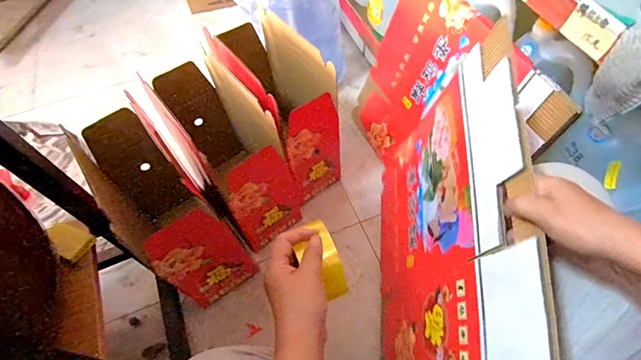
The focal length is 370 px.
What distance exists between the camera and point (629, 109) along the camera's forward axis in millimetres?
467

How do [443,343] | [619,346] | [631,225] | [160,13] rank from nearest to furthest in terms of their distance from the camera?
[631,225] → [619,346] → [443,343] → [160,13]

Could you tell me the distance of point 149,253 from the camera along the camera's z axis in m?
0.623

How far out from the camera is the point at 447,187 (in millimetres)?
530

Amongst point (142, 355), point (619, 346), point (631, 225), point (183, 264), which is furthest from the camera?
point (142, 355)

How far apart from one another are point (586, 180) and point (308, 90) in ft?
1.928

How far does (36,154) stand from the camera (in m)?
0.514

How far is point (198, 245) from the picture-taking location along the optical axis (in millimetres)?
703

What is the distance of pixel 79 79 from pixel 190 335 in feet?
3.587

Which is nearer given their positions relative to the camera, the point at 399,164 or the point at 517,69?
the point at 517,69

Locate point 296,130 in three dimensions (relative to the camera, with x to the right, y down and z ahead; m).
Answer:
(-0.047, -0.099, 0.760)

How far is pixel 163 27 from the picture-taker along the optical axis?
68.64 inches

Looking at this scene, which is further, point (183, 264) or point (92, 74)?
point (92, 74)

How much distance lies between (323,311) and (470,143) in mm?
288

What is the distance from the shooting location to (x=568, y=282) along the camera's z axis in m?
0.390

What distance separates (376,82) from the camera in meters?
1.012

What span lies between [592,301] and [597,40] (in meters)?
0.355

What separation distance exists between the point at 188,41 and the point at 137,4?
21.52 inches

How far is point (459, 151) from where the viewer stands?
1.658 ft

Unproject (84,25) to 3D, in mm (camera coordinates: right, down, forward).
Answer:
(-1044, -687, 1741)

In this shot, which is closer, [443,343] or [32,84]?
[443,343]

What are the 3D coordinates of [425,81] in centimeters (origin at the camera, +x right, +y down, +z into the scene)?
(24.6, -22.7, 85.1)

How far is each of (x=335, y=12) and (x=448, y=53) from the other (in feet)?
1.218
